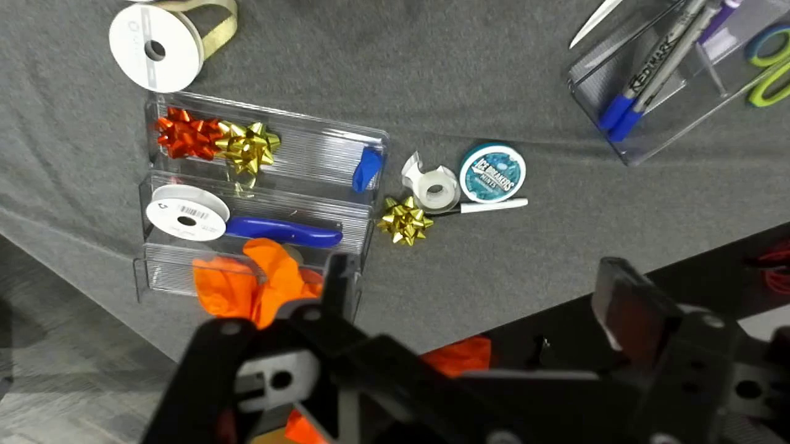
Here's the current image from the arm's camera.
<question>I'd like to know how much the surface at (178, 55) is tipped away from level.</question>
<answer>approximately 1°</answer>
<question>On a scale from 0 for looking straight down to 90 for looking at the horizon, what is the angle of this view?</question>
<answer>approximately 36°</answer>
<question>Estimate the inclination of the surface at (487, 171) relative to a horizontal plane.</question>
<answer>approximately 2°</answer>
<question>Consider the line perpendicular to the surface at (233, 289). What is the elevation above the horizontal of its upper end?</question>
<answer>approximately 34°</answer>
